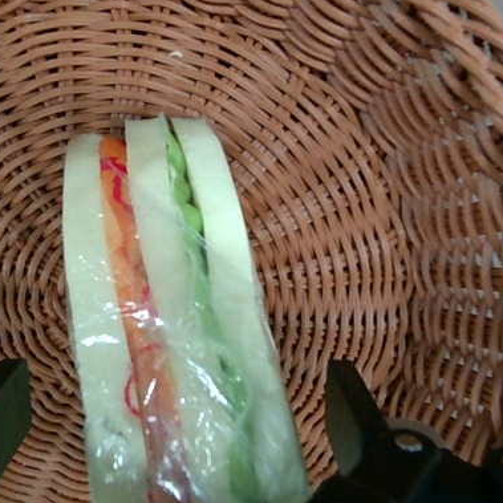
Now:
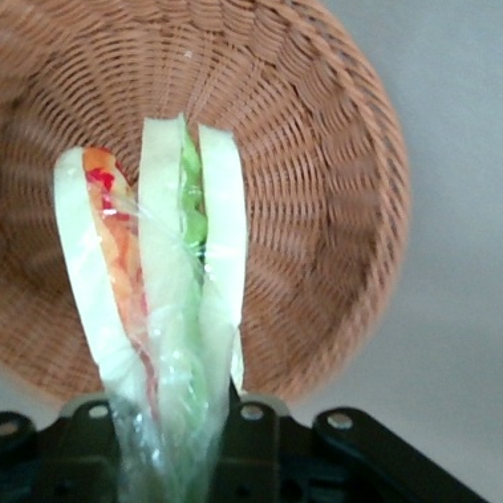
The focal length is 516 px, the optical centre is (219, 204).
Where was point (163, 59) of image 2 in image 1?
[134, 59]
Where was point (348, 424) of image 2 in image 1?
on the gripper
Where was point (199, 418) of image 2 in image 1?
moved
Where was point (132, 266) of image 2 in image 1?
moved
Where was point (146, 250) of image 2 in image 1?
moved
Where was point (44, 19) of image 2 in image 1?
out of view
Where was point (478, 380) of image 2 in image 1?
out of view
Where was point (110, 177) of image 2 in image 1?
moved
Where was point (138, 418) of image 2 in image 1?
moved
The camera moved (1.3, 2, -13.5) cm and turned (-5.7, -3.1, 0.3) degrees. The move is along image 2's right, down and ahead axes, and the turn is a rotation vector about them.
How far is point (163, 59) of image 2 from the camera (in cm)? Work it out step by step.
Same point in image 1: (134, 59)
Lens distortion: small
With the camera's turn undone = (134, 59) rotated by (5.7, 3.1, -0.3) degrees = (159, 4)
Shift in y = 4 − 59 = -55 px
Pixels from centre = 4 − 204 = -200 px
Depth = (focal length × move down − pixels from centre × move ahead) / shift = (516 × 2 − (-200) × (-13.5)) / (-55) = (1032 − 2700) / (-55) = -1668 / (-55) = 30.3 cm
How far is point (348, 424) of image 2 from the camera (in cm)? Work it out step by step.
Same point in image 1: it moves with the camera, so can't triangulate
Estimated depth ≈ 10.9 cm
